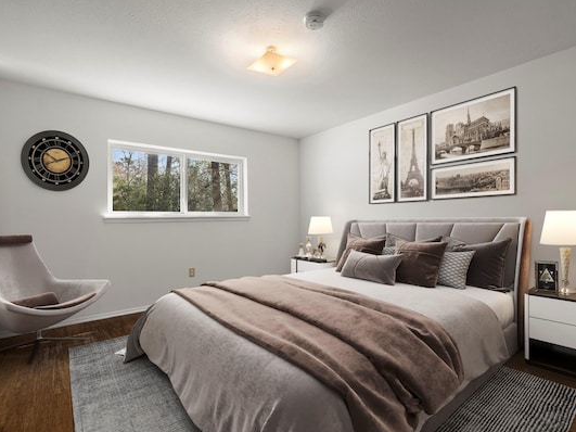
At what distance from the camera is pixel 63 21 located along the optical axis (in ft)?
7.56

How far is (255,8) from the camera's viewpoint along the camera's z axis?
2170 millimetres

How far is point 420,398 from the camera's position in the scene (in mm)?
1426

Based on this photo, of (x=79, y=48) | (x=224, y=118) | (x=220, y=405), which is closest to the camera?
(x=220, y=405)

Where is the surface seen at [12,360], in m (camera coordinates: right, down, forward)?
(-2.21, 1.16, 2.62)

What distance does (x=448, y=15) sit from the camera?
7.40ft

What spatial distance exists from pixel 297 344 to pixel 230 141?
379 centimetres

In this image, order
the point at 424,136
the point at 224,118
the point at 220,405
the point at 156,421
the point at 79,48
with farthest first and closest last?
the point at 224,118, the point at 424,136, the point at 79,48, the point at 156,421, the point at 220,405

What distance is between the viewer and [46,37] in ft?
8.20

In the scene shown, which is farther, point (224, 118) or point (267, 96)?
point (224, 118)

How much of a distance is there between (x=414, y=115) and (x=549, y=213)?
1835mm

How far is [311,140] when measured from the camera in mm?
5272

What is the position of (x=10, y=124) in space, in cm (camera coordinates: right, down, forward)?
(-274, -90, 327)

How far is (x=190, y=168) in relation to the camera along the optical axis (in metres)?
4.56

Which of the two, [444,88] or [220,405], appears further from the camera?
[444,88]

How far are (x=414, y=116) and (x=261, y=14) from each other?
2.27m

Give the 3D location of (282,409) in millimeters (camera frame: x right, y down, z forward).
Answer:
(-20, 718, 1210)

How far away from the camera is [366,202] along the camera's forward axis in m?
4.35

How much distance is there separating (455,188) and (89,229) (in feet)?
13.1

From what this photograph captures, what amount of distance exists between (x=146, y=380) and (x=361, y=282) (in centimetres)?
183

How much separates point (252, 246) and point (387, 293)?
2832 millimetres

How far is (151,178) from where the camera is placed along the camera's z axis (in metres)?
4.24

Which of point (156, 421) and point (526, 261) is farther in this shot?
point (526, 261)
